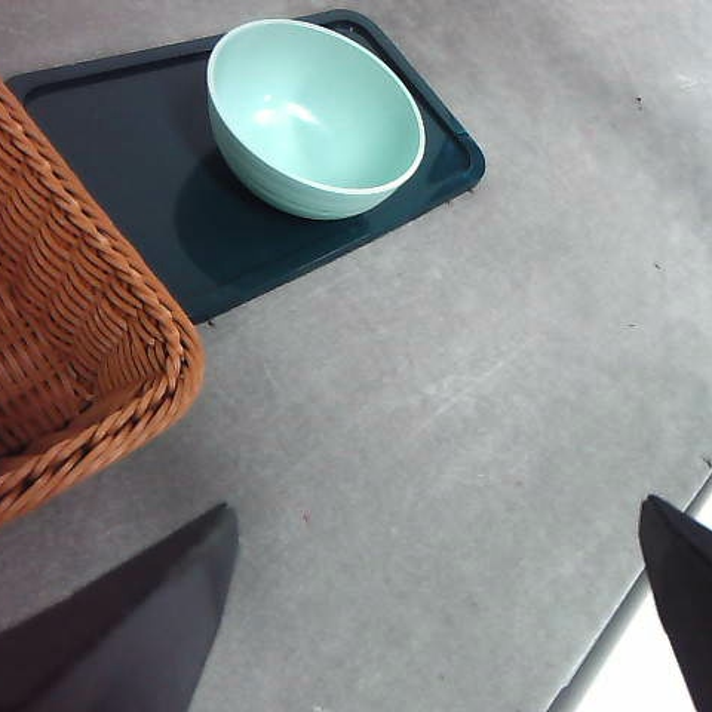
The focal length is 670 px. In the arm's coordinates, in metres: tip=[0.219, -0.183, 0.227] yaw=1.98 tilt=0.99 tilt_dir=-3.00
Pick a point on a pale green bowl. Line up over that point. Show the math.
Pale green bowl: pixel (316, 125)
Spot straight below the gripper: (260, 682)
Error right in the image ≈ -0.016 m (as if seen from straight overhead; perspective puts the point's pixel right of the landing spot)
Error up in the image ≈ 0.314 m
Image right, in the arm's axes = (cos(yaw), sin(yaw)) = (cos(1.98), sin(1.98)) = (-0.398, 0.917)
Image up, in the arm's axes = (-sin(yaw), cos(yaw)) = (-0.917, -0.398)
Move = error right × image right + error up × image up = -0.016 × (-0.398, 0.917) + 0.314 × (-0.917, -0.398) = (-0.282, -0.140) m
New position = tip + move = (0.219, -0.183) + (-0.282, -0.140) = (-0.063, -0.323) m
Length of the move = √((-0.282)² + (-0.140)²) = 0.315 m
Already lined up (within 0.02 m)? 0.315 ≥ 0.02, so no
